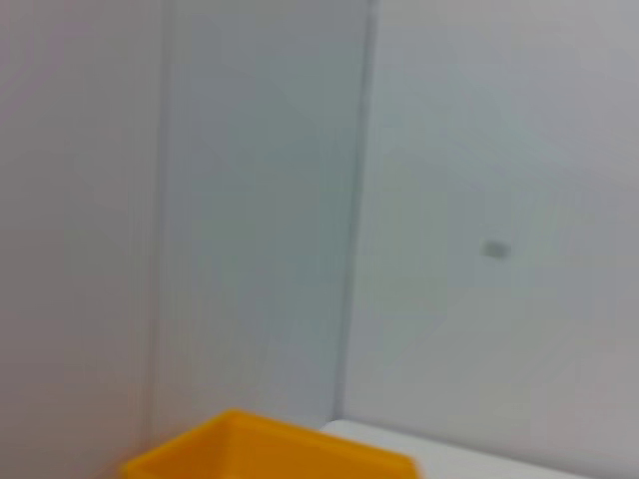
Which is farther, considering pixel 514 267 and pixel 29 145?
pixel 514 267

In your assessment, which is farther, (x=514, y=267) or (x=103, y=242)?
(x=514, y=267)

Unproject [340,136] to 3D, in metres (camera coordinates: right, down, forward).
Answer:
(0.033, -0.123, 0.705)

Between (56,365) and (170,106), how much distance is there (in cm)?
20.4

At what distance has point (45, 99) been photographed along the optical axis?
374 mm

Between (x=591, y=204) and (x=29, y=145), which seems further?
(x=591, y=204)

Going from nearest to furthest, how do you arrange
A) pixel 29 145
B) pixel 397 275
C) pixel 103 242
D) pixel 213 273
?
pixel 29 145, pixel 103 242, pixel 213 273, pixel 397 275

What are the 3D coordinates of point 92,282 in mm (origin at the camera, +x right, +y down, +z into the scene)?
(-151, 28, 419)

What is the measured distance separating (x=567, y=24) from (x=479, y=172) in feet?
0.65

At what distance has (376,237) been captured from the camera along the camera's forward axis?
2.700 ft

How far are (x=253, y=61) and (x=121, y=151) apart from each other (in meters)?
0.17

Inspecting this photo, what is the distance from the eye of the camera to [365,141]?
764 mm

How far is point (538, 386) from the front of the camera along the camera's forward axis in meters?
0.78

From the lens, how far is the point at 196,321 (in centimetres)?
51.9

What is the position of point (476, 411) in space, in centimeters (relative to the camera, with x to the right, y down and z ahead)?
(21.9, 22.7, 81.9)

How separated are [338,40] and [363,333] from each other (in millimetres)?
378

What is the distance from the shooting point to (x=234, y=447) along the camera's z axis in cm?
52.1

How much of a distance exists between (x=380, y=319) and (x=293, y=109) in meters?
0.37

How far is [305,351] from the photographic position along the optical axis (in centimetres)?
68.7

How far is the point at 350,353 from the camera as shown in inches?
31.18

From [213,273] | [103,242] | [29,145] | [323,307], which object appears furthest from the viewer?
[323,307]

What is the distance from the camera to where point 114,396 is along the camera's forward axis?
1.471 ft

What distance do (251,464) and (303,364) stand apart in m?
0.16
